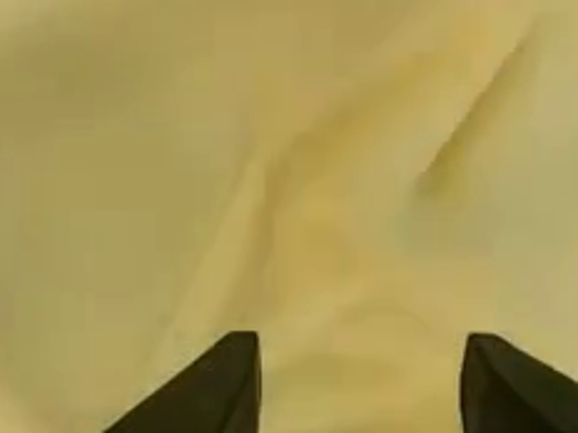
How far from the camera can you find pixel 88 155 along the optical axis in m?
0.162

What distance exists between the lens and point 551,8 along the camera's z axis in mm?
151

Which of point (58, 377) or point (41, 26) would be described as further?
point (58, 377)

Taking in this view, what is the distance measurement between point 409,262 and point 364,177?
21mm

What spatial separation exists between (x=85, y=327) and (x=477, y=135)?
0.093m

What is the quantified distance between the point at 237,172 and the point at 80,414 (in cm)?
7.0

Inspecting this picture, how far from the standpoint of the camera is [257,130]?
161 millimetres

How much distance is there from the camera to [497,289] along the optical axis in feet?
0.565

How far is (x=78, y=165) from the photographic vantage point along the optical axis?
0.163 metres

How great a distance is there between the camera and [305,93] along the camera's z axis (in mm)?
158

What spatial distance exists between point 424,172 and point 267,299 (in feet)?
0.139

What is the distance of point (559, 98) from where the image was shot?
0.516 ft

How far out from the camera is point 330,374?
17.6cm

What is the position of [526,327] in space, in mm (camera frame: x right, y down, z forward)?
(51, 24, 175)

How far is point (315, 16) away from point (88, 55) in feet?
0.143

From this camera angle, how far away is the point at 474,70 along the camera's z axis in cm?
15.6

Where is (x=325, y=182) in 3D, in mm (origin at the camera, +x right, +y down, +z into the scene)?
(7, -7, 167)

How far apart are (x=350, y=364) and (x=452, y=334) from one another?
23mm

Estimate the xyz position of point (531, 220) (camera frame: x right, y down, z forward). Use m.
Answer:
(0.049, 0.001, 0.166)
